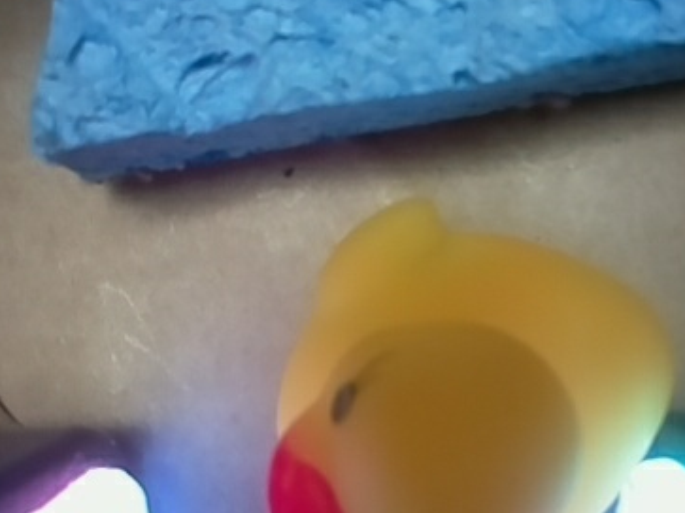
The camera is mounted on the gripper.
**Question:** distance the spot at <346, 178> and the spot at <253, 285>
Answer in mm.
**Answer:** 16 millimetres

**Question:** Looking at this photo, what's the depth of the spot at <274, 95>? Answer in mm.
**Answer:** 60 millimetres

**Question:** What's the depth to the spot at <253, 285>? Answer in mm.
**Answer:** 70 millimetres

